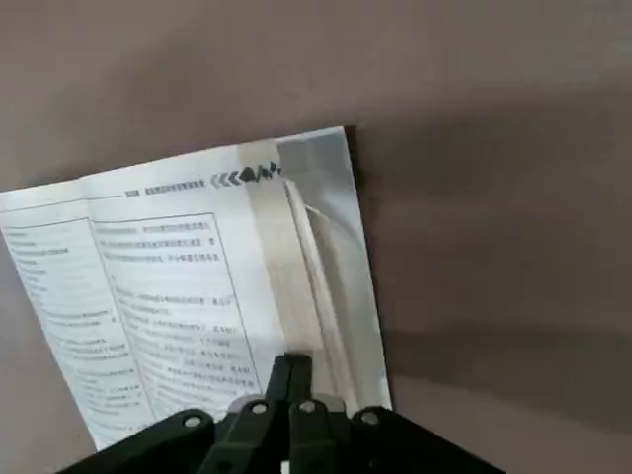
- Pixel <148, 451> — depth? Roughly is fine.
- approx. 0.09 m
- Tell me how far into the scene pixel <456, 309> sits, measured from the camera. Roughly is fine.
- approx. 0.15 m
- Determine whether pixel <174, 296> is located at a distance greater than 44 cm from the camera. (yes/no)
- no
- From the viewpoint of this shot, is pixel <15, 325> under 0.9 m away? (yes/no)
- yes
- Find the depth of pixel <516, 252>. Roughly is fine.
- approx. 0.13 m
